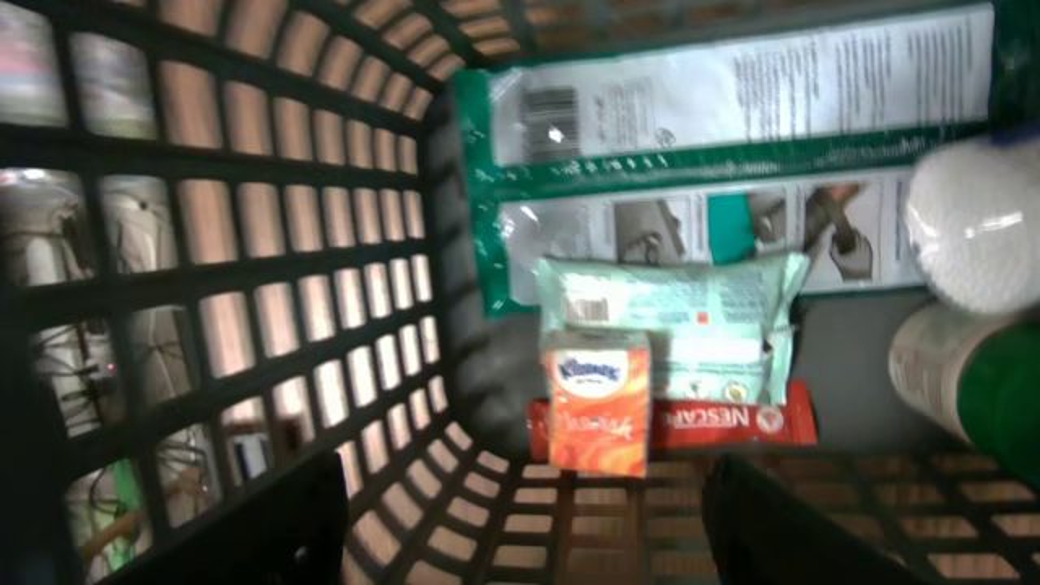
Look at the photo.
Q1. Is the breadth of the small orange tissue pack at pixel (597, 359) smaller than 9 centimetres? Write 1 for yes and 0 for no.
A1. 1

